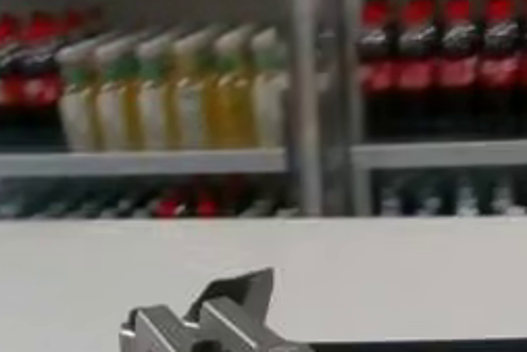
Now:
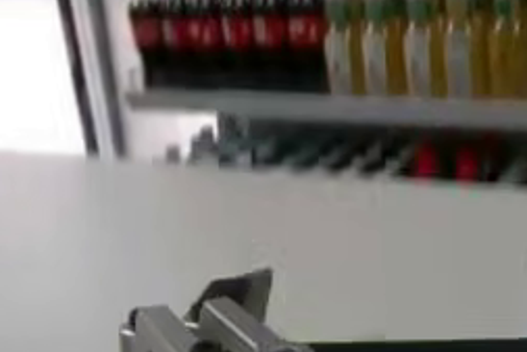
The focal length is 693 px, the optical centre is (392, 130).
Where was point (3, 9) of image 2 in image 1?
out of view
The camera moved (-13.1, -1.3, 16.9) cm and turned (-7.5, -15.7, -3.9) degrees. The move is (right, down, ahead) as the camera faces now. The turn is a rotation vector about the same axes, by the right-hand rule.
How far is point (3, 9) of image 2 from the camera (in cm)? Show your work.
In image 1: out of view, so can't triangulate
Estimated depth: about 241.9 cm
